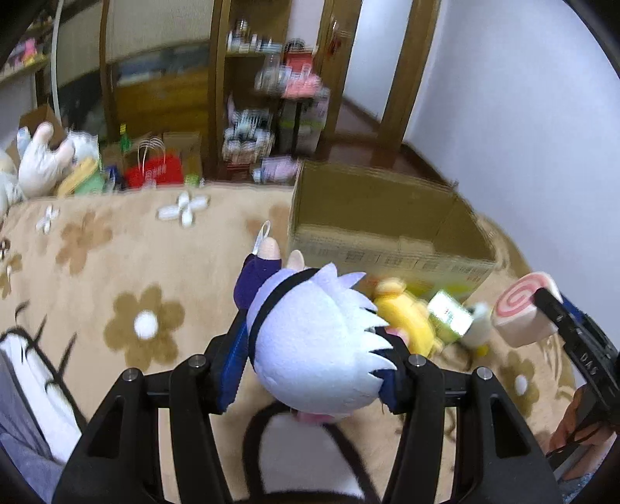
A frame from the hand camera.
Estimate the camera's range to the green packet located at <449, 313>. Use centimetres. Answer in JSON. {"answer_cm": 21.0}
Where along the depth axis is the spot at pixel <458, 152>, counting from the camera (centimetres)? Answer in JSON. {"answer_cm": 133.7}
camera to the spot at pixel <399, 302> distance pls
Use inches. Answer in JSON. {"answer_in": 8.2}
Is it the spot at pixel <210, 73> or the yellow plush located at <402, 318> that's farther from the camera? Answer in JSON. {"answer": "spot at pixel <210, 73>"}
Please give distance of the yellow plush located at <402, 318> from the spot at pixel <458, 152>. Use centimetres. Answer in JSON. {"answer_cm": 169.8}
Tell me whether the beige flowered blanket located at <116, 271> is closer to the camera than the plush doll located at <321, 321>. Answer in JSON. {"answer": false}
